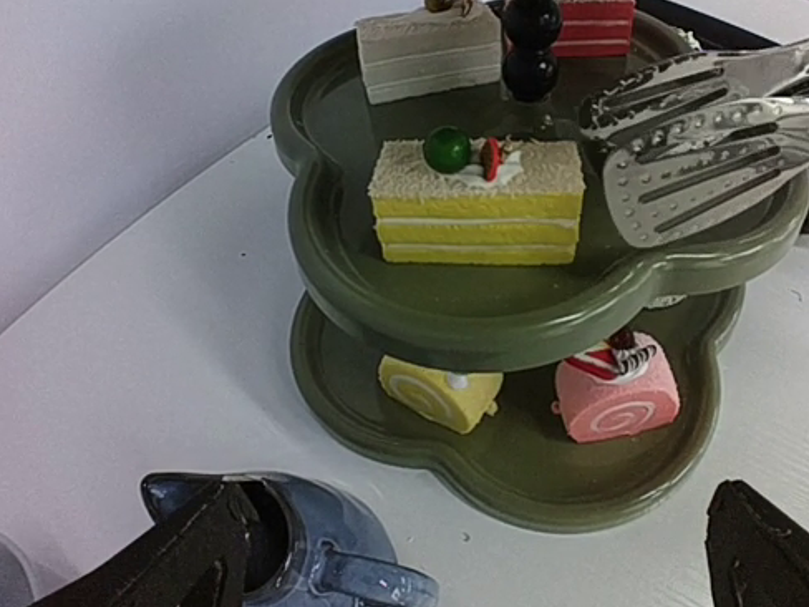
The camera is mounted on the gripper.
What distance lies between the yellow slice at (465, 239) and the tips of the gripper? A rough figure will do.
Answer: roughly 10 cm
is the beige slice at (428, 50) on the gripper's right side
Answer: no
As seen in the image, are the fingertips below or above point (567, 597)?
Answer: The fingertips appear above point (567, 597) in the image.
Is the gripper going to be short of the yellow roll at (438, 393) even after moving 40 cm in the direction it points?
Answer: no
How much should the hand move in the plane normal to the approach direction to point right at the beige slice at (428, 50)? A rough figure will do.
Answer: The gripper should go 3 cm to the left and 5 cm up.
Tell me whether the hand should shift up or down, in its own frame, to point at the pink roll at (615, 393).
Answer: To aim directly at the pink roll at (615, 393), the end effector must shift, in its own frame, down.
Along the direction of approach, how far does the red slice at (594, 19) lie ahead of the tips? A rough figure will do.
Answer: Around 23 cm to go.
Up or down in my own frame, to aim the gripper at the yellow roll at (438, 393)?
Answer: In the gripper frame, pointing straight at the yellow roll at (438, 393) requires the gripper to move down.
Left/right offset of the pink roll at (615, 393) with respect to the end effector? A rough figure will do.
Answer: I'd say 6 cm to the right.
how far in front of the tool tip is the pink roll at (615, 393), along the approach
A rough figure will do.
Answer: Close to 13 cm.
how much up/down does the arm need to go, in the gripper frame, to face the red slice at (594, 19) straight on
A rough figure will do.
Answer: 7 cm up in the tool frame.
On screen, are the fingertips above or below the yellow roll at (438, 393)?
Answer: In the image, the fingertips are below the yellow roll at (438, 393).
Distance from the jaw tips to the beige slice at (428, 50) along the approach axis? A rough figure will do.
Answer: Looks like 21 cm.
